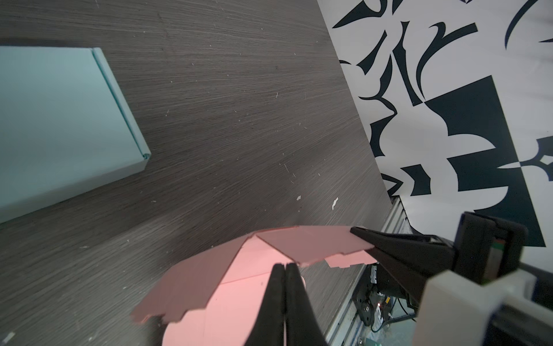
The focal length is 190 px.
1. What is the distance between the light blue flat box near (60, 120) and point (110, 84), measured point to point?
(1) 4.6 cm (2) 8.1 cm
1
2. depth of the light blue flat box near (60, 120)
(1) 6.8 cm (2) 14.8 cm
2
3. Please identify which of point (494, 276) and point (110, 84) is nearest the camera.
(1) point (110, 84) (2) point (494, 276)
2
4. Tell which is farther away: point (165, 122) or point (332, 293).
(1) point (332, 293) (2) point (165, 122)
1
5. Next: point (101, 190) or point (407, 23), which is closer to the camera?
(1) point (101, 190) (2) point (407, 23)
1
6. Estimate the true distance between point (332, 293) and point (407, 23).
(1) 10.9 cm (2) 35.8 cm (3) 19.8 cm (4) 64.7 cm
4
